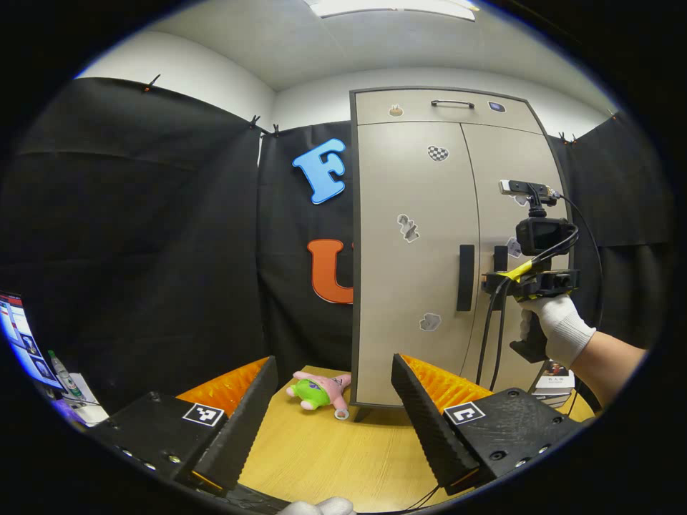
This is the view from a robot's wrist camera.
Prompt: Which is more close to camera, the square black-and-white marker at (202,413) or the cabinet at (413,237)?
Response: The square black-and-white marker.

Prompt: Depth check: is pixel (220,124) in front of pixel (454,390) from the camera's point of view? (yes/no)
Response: No.

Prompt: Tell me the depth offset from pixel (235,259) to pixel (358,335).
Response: -37.7 cm.

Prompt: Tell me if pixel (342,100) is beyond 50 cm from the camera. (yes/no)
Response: Yes.

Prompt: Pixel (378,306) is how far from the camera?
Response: 46.7 cm.

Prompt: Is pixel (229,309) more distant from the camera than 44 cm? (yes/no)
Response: Yes.

